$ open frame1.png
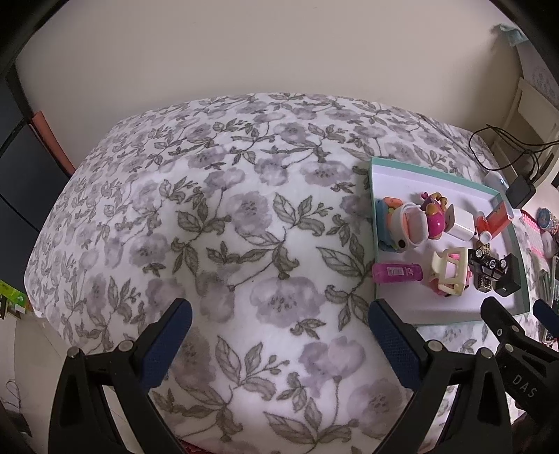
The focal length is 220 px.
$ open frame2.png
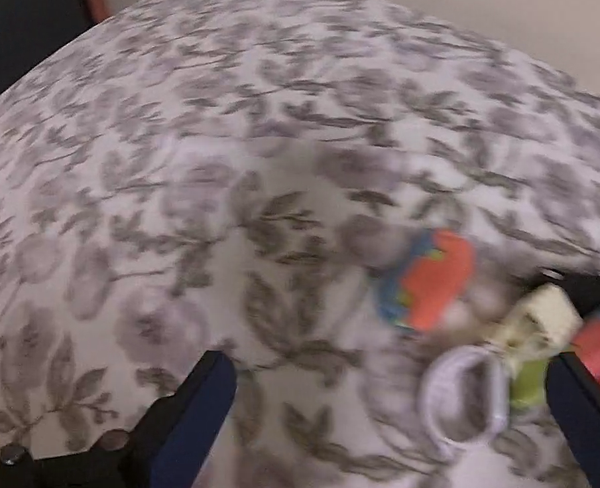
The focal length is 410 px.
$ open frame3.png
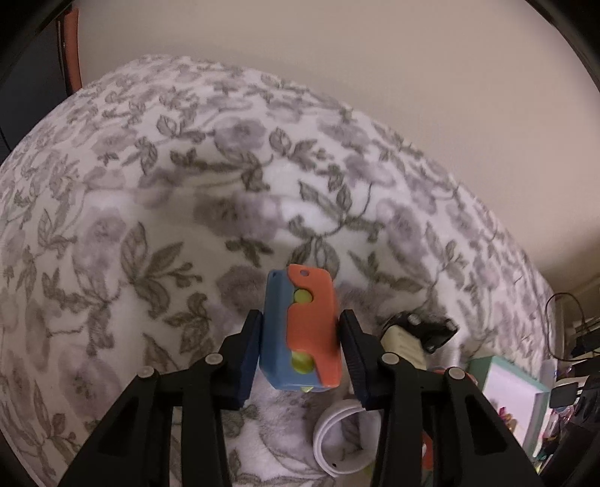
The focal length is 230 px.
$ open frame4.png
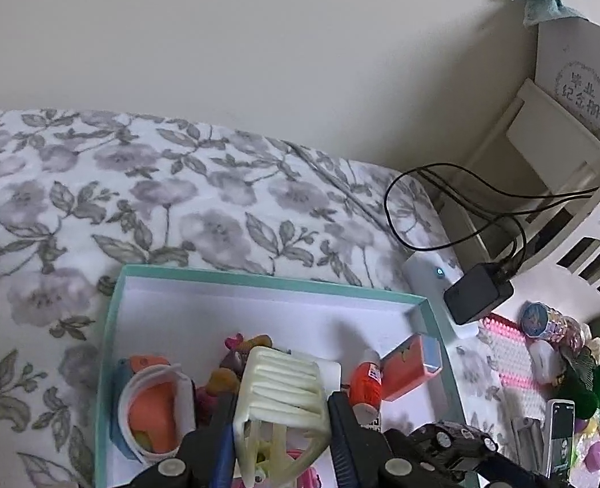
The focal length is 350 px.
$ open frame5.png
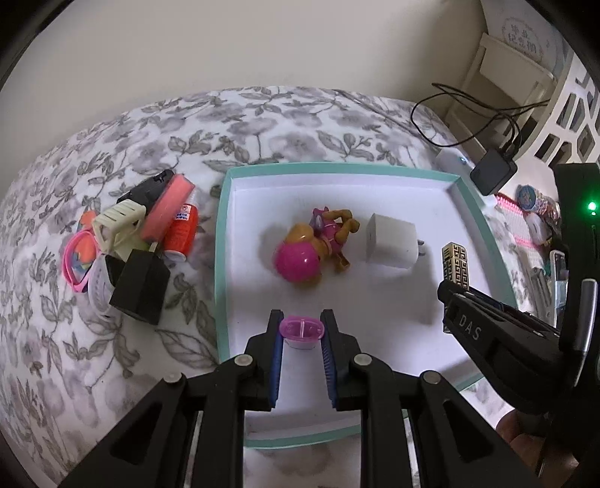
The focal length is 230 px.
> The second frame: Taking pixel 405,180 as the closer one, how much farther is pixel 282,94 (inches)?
3.2
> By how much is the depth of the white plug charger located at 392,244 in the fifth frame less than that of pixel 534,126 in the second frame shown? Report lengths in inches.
5.8
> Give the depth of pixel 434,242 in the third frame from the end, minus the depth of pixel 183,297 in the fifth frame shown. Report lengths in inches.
2.1
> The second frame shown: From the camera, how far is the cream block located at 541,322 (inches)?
7.0
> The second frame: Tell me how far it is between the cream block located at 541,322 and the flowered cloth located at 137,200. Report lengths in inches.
12.2
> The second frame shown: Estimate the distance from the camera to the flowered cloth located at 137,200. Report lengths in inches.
12.9
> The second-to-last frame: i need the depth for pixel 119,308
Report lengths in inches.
9.3
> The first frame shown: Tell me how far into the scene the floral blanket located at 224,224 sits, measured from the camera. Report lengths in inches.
11.1
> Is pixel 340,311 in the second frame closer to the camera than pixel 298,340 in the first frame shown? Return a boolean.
false
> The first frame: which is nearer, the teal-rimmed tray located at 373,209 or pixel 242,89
teal-rimmed tray located at 373,209
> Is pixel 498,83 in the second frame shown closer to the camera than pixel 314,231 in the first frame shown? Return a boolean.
false
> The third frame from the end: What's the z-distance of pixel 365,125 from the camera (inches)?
11.8
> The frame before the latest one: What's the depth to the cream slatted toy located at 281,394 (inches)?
4.4
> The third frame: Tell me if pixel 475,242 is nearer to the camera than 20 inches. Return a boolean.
true
